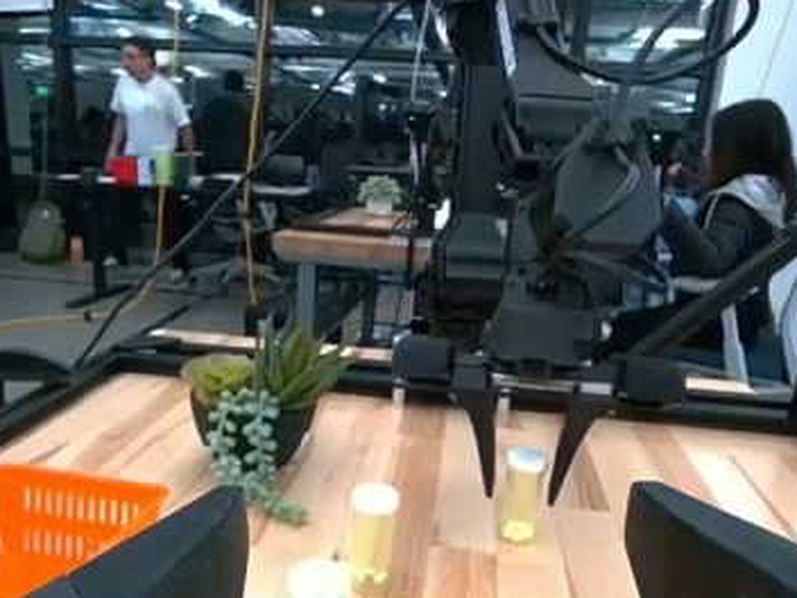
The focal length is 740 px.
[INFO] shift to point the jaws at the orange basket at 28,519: 218 mm left, then 163 mm down.
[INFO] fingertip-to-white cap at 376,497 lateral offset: 12 mm left.
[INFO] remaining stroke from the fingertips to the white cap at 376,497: 282 mm.
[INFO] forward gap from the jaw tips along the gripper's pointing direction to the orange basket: 281 mm.
